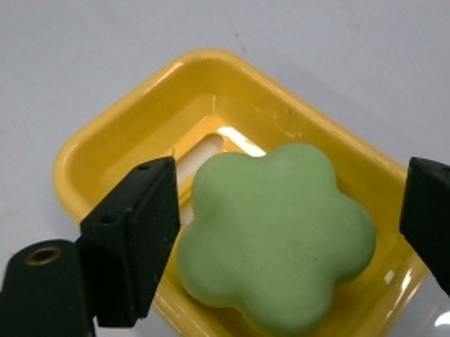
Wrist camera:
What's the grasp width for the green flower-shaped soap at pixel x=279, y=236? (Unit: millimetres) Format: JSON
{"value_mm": 57}
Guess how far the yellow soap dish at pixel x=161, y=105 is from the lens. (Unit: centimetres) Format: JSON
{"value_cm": 15.6}
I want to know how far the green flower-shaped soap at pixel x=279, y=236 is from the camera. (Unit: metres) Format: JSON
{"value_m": 0.108}
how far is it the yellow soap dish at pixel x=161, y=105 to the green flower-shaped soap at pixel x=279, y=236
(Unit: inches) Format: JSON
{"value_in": 3.3}
